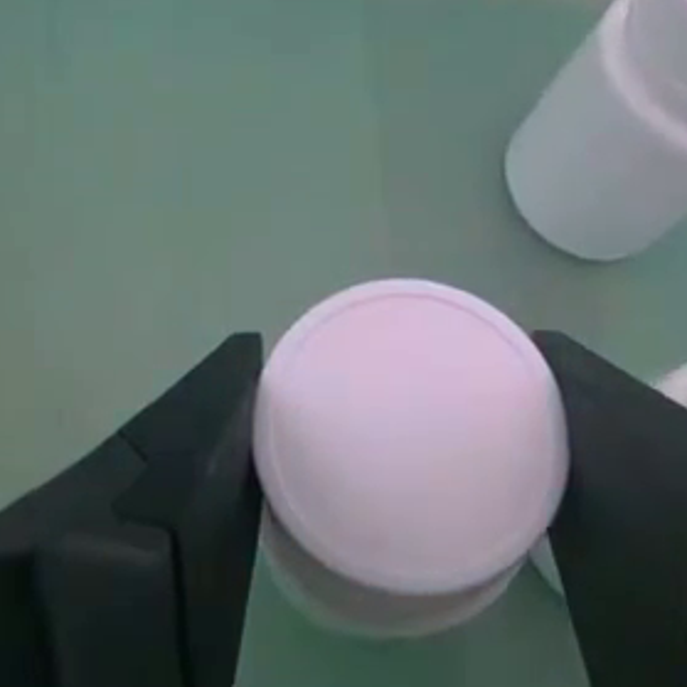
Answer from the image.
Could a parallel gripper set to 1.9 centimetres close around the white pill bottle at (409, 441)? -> no
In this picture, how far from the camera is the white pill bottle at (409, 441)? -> It's 8.7 centimetres away.
